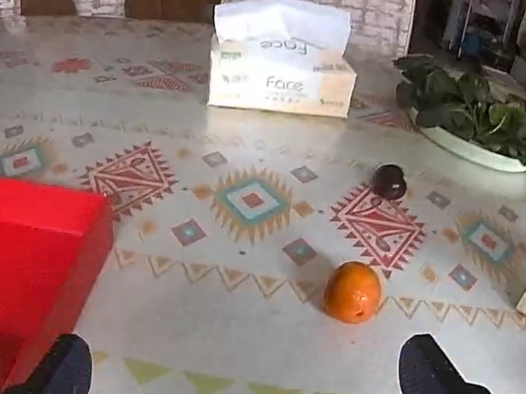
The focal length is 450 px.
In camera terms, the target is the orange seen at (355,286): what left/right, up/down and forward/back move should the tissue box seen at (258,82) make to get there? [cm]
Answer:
right 4.3 centimeters, down 15.4 centimeters, back 17.5 centimeters
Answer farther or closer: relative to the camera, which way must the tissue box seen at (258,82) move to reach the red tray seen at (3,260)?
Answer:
closer
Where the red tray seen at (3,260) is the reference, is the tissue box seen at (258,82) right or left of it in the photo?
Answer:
right
